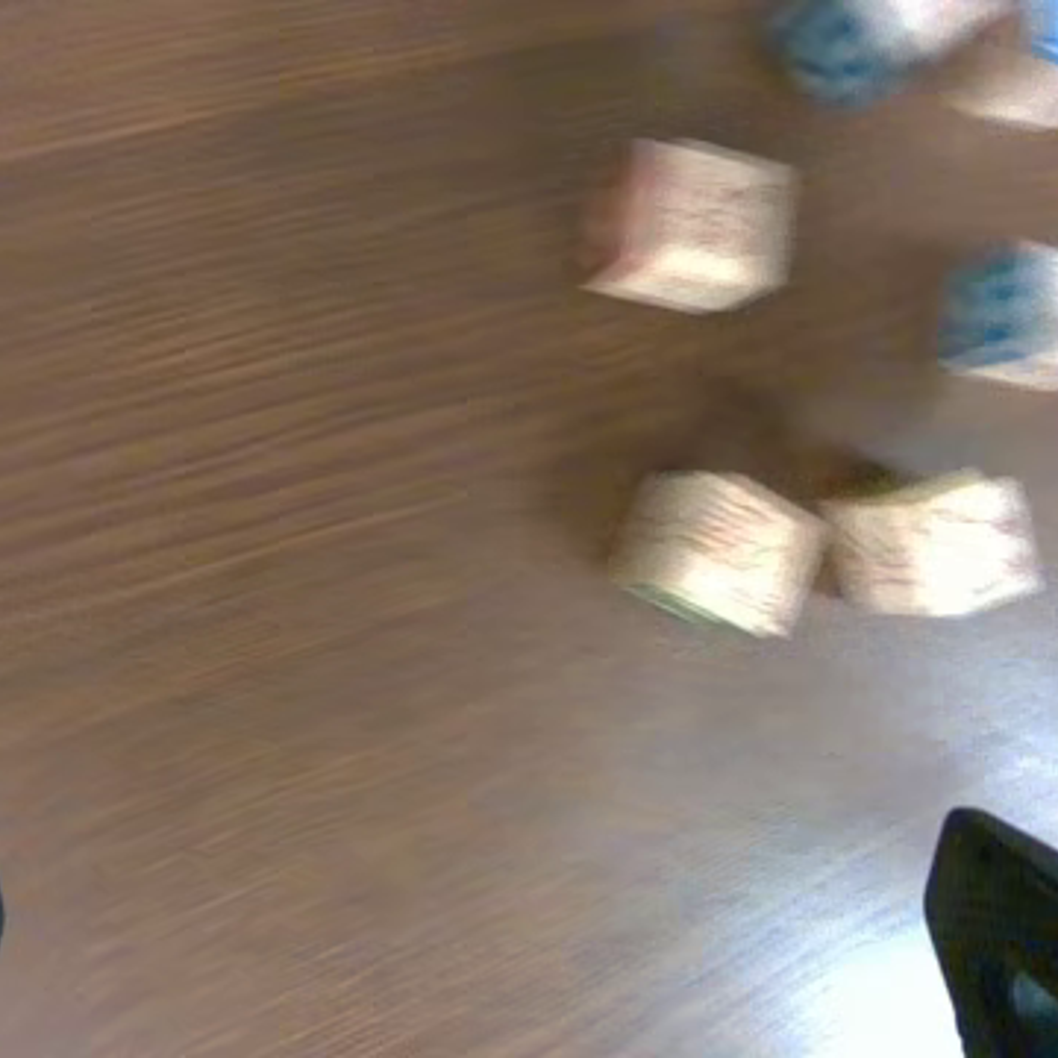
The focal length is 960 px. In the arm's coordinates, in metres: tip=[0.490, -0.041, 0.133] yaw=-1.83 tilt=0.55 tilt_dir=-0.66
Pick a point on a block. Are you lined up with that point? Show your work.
Block: at (718, 545)
Going straight down, the gripper lands at: (333, 694)
Offset right in the image: about 0.086 m
Offset up in the image: about 0.037 m
Image right, in the arm's axes = (cos(yaw), sin(yaw)) = (cos(-1.83), sin(-1.83)) = (-0.256, -0.967)
Image up, in the arm's axes = (-sin(yaw), cos(yaw)) = (0.967, -0.256)
Move = offset right * image right + offset up * image up = 0.086 * (-0.256, -0.967) + 0.037 * (0.967, -0.256) = (0.014, -0.093) m
Target = tip + move = (0.490, -0.041) + (0.014, -0.093) = (0.504, -0.134) m
Length of the move = sqrt(0.014^2 + (-0.093)^2) = 0.094 m
Lined up (within 0.02 m)? 0.094 >= 0.02, so no
